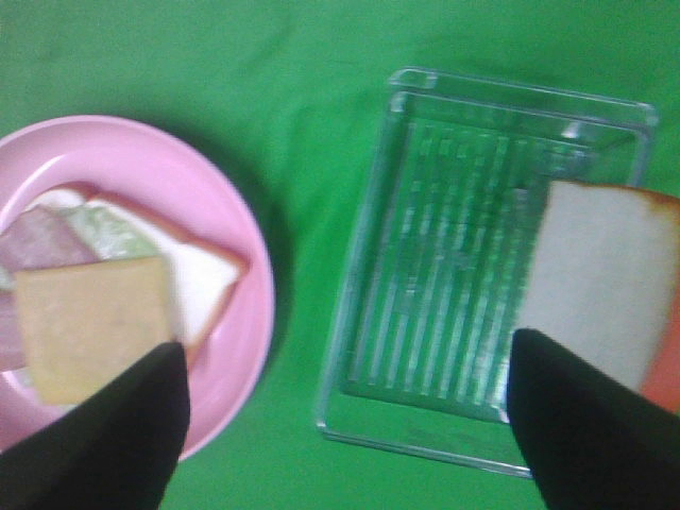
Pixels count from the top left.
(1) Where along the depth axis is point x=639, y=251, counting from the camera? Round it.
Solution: 21 cm
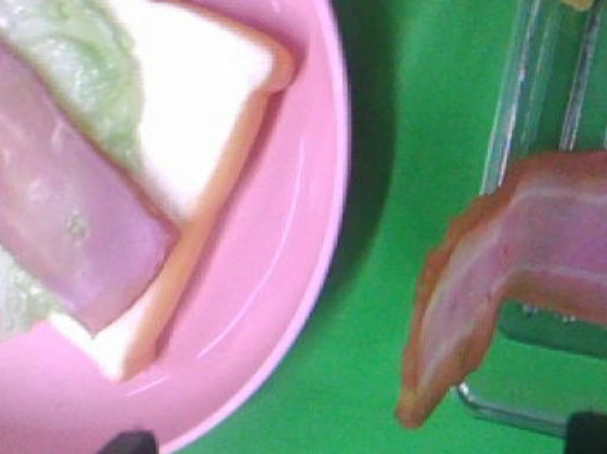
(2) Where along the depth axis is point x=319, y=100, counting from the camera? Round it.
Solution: 24 cm
